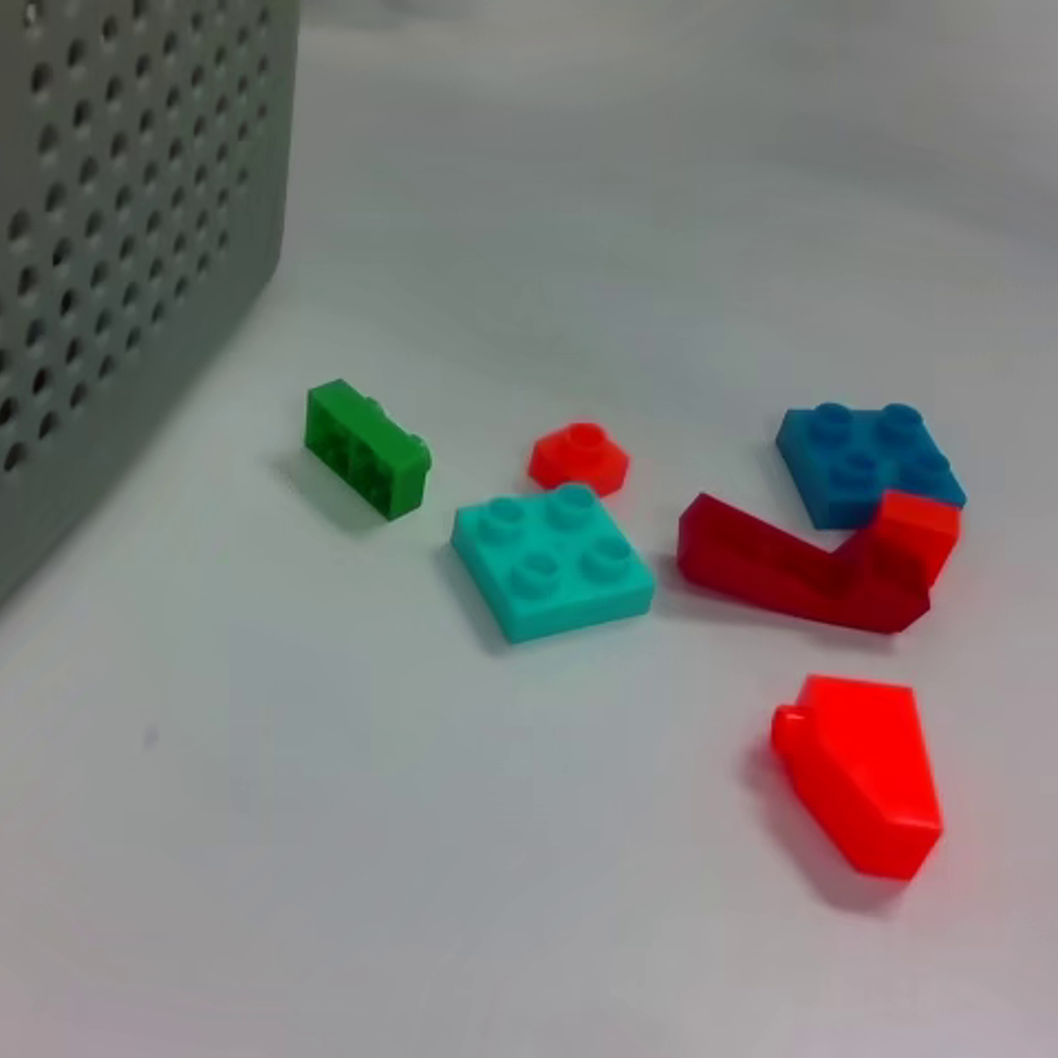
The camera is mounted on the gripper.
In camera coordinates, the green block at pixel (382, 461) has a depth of 28.4cm.
